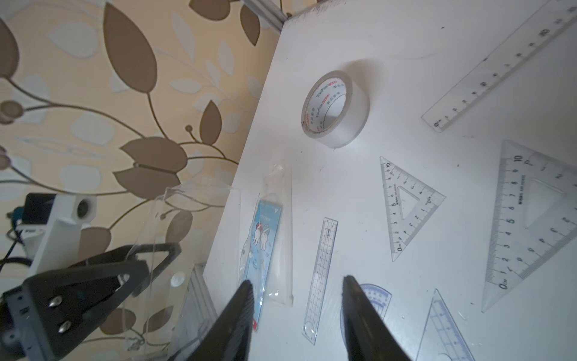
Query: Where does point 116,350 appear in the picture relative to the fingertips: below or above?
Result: below
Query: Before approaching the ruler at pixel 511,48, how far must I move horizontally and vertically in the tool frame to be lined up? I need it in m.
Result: 0.203 to the right / 0.104 up
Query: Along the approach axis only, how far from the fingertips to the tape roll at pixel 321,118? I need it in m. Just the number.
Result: 0.291
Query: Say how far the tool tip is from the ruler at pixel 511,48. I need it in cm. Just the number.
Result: 27.8
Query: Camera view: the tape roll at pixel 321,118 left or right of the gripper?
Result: right
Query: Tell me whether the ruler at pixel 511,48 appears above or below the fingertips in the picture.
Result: above
